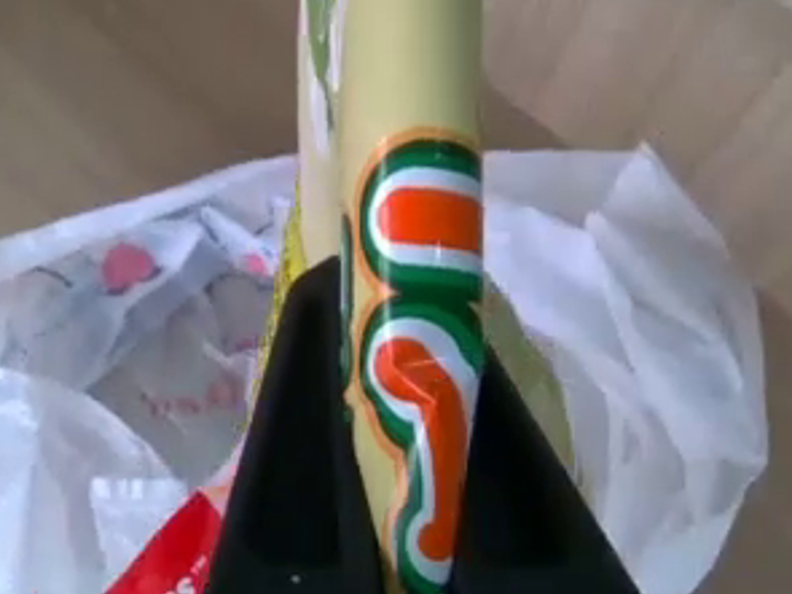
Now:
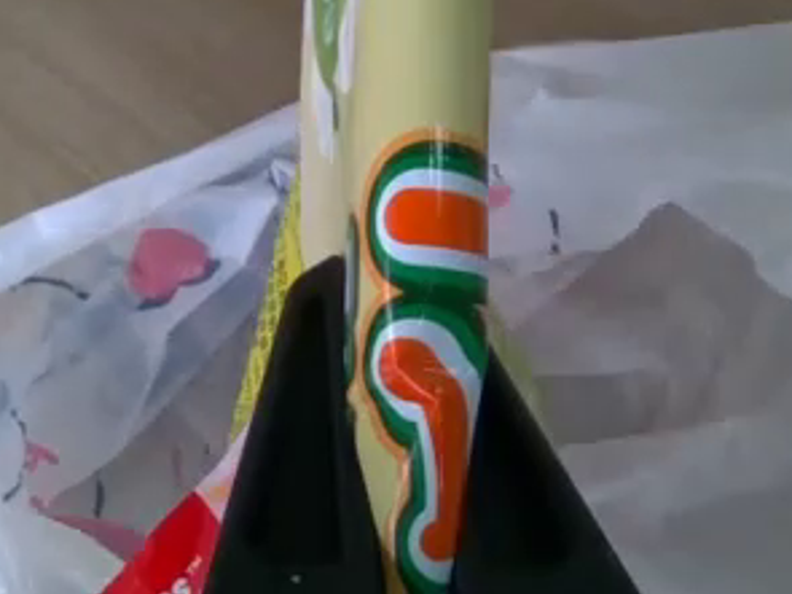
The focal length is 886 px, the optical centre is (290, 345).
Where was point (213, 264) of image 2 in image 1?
[157, 270]
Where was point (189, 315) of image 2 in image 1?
[137, 303]
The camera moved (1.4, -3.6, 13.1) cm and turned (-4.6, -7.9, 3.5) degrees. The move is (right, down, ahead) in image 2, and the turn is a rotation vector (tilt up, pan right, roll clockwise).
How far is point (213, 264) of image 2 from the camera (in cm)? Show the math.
Match in image 1: (157, 270)
Lens distortion: small
Corrected for the turn = (157, 270) rotated by (4.6, 7.9, -3.5) degrees = (273, 203)
Disparity in y = 203 − 264 = -61 px
Pixels from centre = 203 − 345 = -142 px
Depth = (focal length × move down − pixels from centre × move ahead) / disparity = (886 × (-3.6) − (-142) × 13.1) / (-61) = (-3189.6 − (-1860.2)) / (-61) = -1329.4 / (-61) = 21.8 cm
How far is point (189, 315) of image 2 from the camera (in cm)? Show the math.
Match in image 1: (137, 303)
Lens distortion: small
Corrected for the turn = (137, 303) rotated by (4.6, 7.9, -3.5) degrees = (256, 238)
Disparity in y = 238 − 315 = -77 px
Pixels from centre = 238 − 345 = -107 px
Depth = (focal length × move down − pixels from centre × move ahead) / disparity = (886 × (-3.6) − (-107) × 13.1) / (-77) = (-3189.6 − (-1401.7)) / (-77) = -1787.9 / (-77) = 23.2 cm
